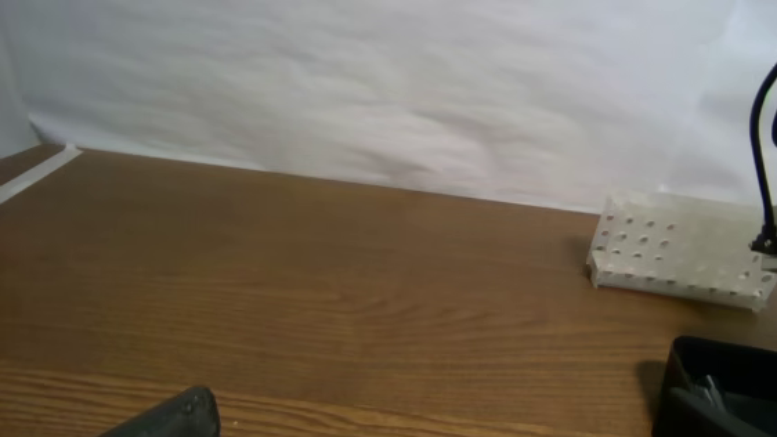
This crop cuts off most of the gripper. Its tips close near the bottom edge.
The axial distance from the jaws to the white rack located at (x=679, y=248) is 35.0 cm.
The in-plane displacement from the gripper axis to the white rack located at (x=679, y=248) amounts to 22.8 cm to the right and 12.6 cm down.
